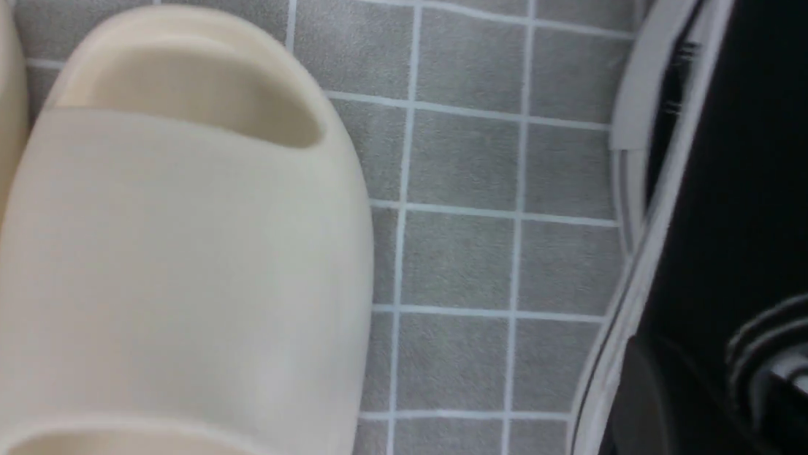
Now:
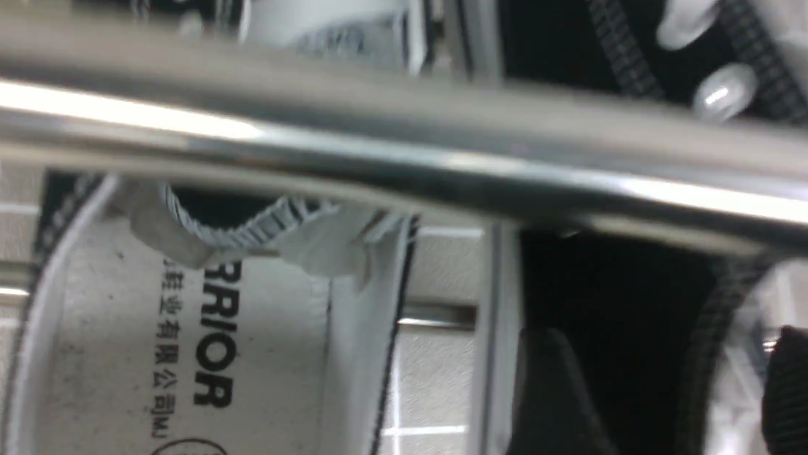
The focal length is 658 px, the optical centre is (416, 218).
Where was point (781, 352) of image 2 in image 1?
on the gripper
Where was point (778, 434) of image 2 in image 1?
on the gripper
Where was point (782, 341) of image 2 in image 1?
on the gripper
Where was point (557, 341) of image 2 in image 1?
on the gripper
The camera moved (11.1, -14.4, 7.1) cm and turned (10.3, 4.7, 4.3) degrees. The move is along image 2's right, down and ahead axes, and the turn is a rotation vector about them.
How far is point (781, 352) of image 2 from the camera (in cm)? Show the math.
Match in image 1: it moves with the camera, so can't triangulate
Depth by eye ~ 11.0 cm
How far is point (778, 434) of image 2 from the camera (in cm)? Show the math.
Match in image 1: it moves with the camera, so can't triangulate
Depth by eye ~ 10.9 cm
